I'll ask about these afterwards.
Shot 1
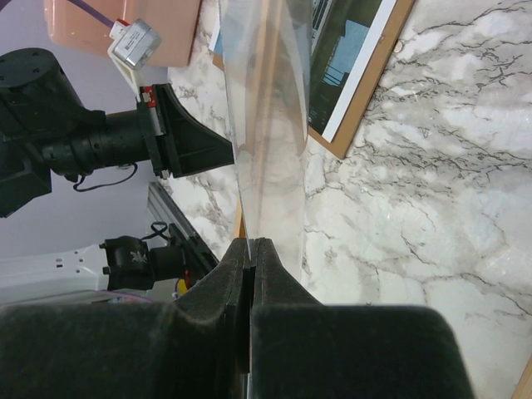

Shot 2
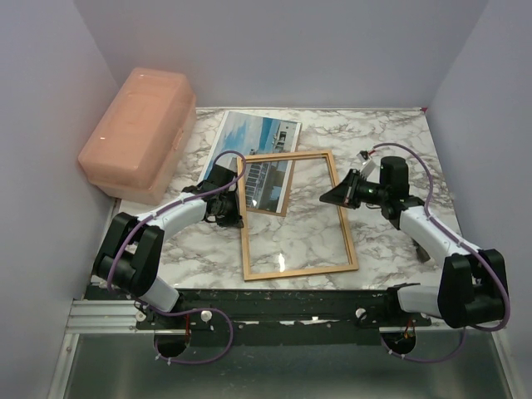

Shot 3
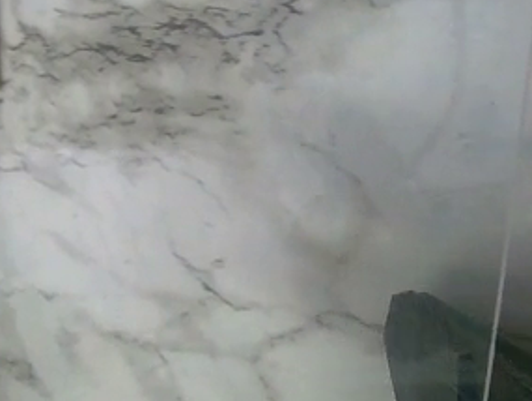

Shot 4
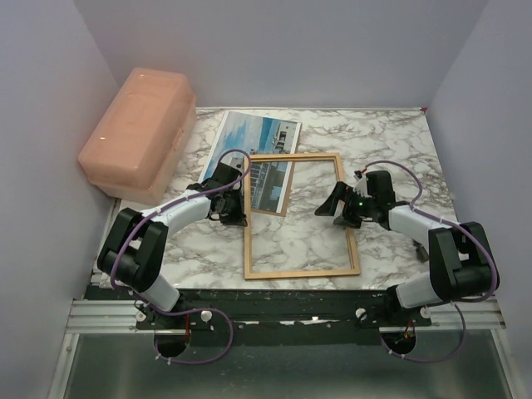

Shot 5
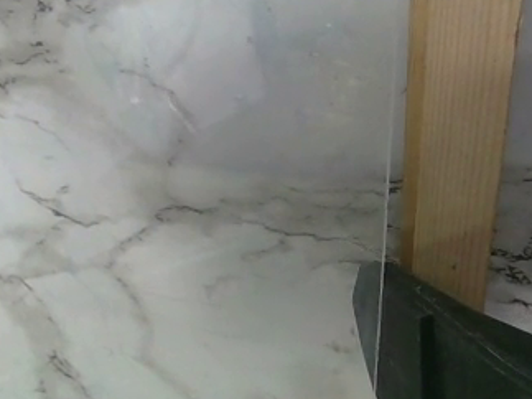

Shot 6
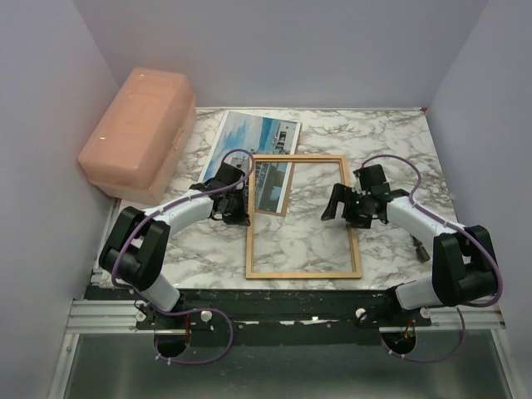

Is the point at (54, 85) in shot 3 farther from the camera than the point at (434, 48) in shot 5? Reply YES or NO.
YES
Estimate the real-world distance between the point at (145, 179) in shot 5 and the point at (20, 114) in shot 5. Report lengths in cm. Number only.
4.3
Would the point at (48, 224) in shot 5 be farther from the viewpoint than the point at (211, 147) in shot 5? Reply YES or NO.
YES
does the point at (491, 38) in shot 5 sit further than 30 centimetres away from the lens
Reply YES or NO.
NO
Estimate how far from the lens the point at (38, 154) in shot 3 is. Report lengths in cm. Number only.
23.5
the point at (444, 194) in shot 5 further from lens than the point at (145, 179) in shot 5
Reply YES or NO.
NO
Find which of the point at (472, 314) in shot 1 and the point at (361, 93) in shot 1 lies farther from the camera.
point at (361, 93) in shot 1
